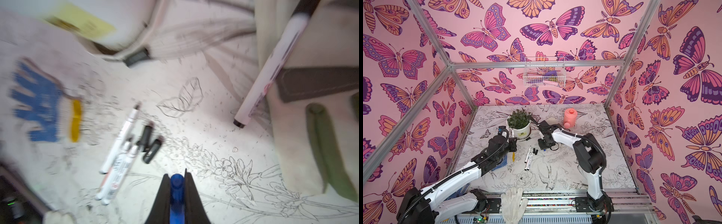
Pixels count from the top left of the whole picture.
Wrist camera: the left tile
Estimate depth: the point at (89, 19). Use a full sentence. The point at (89, 19) sits 116 mm from the camera.
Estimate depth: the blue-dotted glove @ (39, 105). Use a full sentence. The blue-dotted glove @ (39, 105) sits 255 mm from the camera.
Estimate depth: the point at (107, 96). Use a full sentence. The point at (107, 96) sits 205 mm from the camera.
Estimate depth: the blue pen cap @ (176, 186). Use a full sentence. The blue pen cap @ (176, 186) sits 78 mm from the camera.
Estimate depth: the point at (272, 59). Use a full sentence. The point at (272, 59) sits 117 mm from the camera.
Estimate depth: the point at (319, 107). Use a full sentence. The point at (319, 107) sits 117 mm from the camera.
